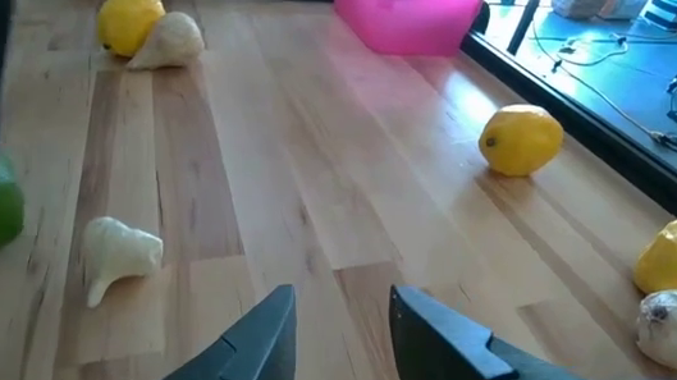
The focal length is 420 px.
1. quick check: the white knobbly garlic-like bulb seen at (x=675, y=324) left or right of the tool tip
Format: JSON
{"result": "right"}
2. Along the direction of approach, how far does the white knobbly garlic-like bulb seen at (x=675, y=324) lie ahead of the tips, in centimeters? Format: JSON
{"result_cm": 7.0}
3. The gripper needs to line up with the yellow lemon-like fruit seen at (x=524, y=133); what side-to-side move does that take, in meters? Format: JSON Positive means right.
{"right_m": 0.137}
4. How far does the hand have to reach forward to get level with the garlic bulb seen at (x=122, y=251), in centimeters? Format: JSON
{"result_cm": 7.6}
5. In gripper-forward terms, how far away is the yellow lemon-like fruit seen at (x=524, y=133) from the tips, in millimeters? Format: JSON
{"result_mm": 198}
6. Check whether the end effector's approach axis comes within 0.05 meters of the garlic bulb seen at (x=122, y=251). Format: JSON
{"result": false}
